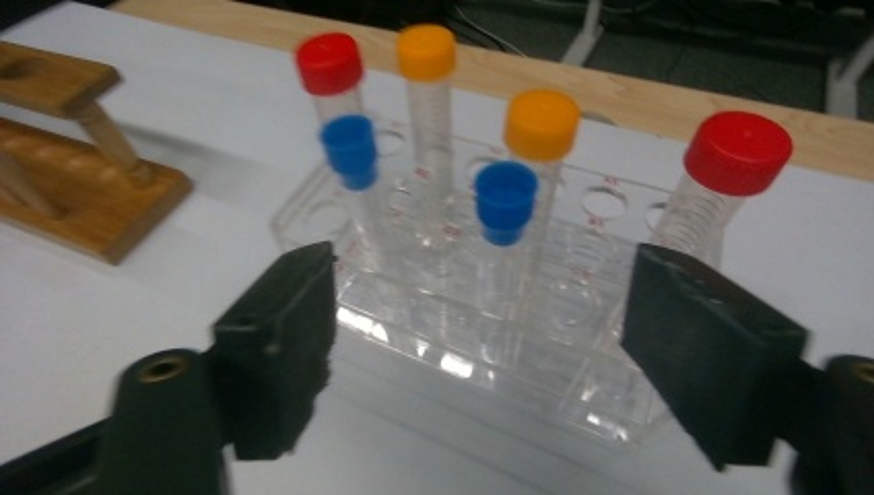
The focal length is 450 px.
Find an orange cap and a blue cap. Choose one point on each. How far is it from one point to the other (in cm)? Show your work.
Orange cap: at (541, 122), depth ≈ 12.2 cm
Blue cap: at (506, 184), depth ≈ 11.5 cm
Offset across the image ≈ 2.1 cm
Depth offset = 12.2 - 11.5 = 0.7 cm
Distance = √(offset across the image² + depth offset²) = √(2.1² + 0.7²) = 2.2 cm
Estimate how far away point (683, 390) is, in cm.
7.8
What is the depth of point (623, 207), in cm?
16.9
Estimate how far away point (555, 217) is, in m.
0.16
